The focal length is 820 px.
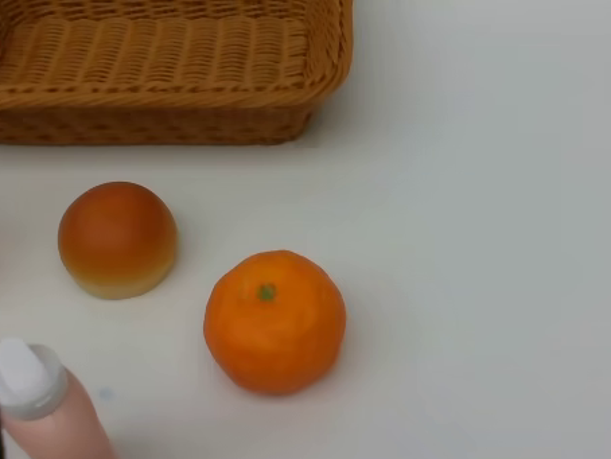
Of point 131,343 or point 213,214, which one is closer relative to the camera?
point 131,343

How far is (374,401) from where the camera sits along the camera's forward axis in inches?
16.90

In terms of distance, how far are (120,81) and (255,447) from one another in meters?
0.30

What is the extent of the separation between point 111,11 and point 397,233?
0.31 metres

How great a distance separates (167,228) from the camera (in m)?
0.48

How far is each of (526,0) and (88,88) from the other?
0.36 meters

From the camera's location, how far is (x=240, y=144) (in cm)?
56.0

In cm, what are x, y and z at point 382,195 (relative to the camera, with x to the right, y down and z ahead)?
(5.0, -2.2, 52.6)

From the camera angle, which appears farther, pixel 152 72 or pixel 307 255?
pixel 152 72

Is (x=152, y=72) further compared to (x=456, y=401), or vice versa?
(x=152, y=72)

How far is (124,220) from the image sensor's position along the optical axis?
45.3 cm

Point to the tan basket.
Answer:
(129,24)

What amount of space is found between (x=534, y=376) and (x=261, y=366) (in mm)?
146

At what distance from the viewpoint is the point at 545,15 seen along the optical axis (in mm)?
649

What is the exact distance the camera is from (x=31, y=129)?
1.794 feet

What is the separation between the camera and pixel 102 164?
0.55 m

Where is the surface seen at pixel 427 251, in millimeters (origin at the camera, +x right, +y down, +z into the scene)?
(73, 13, 494)

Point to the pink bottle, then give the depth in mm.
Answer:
(67, 447), 327 mm

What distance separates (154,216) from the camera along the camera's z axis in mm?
466
